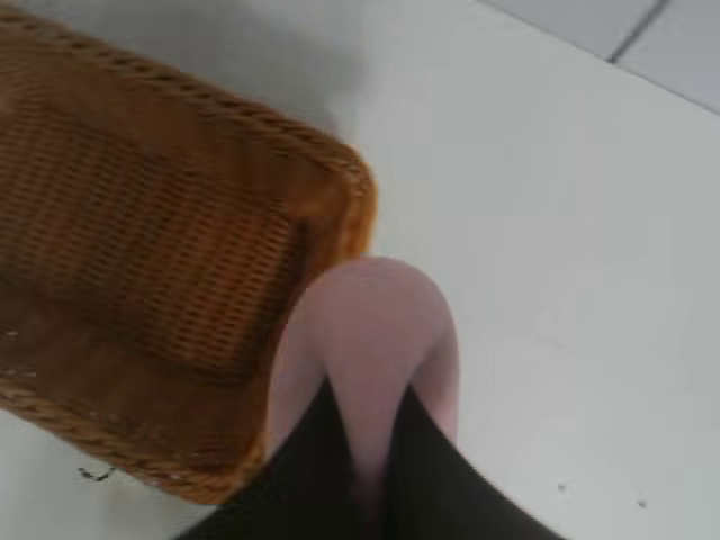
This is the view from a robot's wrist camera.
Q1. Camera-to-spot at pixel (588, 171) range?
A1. approx. 36.6 centimetres

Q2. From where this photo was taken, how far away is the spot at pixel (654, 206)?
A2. approx. 36.4 centimetres

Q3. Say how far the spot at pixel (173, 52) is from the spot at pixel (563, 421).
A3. approx. 33.5 centimetres

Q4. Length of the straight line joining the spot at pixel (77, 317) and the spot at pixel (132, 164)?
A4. approx. 10.2 centimetres

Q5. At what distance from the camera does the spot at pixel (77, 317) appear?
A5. approx. 35.9 centimetres

